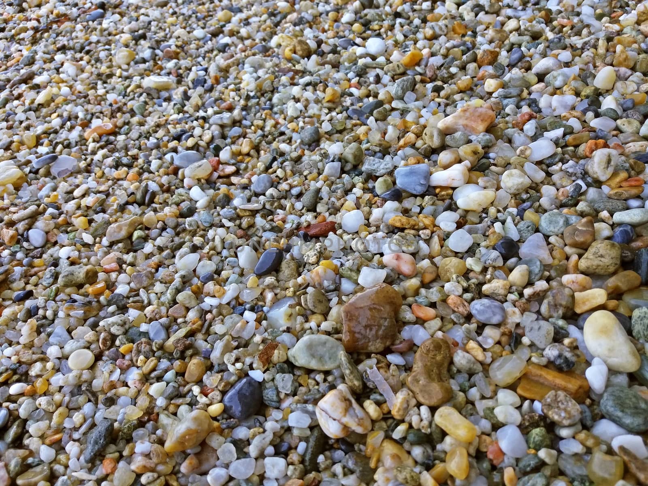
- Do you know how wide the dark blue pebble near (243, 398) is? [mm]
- 12 mm
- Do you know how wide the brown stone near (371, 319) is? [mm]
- 22 mm
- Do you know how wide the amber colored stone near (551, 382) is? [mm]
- 11 mm
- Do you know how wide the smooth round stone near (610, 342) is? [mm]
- 14 mm
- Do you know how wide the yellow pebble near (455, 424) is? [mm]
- 8 mm
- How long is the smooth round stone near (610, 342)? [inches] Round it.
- 1 in
